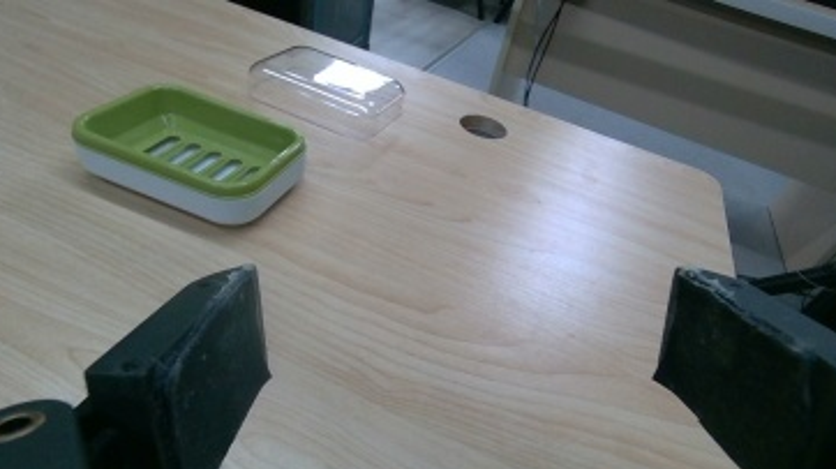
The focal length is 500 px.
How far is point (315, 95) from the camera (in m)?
0.44
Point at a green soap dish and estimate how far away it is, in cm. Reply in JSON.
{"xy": [169, 144], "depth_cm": 36.2}
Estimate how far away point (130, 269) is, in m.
0.28
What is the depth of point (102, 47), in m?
0.47
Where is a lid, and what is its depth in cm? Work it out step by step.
Pixel: (308, 84)
Edges: (254, 63), (395, 116)
Size in the image = sqrt((395 - 254)^2 + (116 - 63)^2) = 151 px
Actual size ≈ 13.4 cm
Depth = focal length * actual size / size in the image = 500 * 13.4 / 151 = 44.4 cm
